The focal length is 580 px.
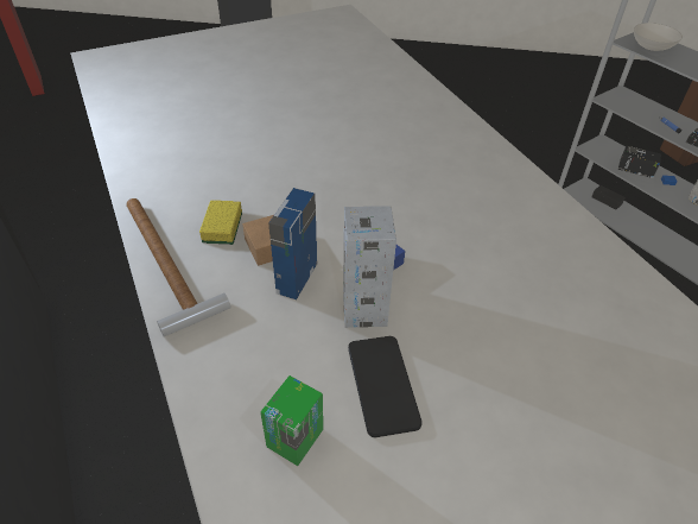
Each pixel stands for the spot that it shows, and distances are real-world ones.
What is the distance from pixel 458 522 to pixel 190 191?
0.764m

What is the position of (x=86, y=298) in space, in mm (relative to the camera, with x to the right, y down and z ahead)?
(-943, 132, 2067)

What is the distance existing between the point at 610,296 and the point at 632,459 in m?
0.289

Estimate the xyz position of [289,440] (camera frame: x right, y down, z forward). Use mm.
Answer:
(-73, 217, 706)

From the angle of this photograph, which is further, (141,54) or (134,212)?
(141,54)

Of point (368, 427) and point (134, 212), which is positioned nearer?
point (368, 427)

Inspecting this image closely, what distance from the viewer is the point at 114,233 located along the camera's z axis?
90.83 inches

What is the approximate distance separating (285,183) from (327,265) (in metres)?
0.243

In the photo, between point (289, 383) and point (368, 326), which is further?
point (368, 326)

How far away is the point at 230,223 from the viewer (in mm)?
1024

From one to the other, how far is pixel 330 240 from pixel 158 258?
0.977 feet

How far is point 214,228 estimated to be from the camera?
1015mm

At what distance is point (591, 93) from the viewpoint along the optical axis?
218.2 centimetres

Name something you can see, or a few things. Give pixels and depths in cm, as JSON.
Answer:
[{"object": "phone", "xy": [384, 386], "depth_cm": 82.2}, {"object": "sponge", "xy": [221, 222], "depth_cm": 102.6}, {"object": "box", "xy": [368, 265], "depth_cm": 80.5}]

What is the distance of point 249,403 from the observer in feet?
2.652

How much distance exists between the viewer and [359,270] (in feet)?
2.661

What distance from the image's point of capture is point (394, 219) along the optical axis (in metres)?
1.084

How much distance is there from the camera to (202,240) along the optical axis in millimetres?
1026
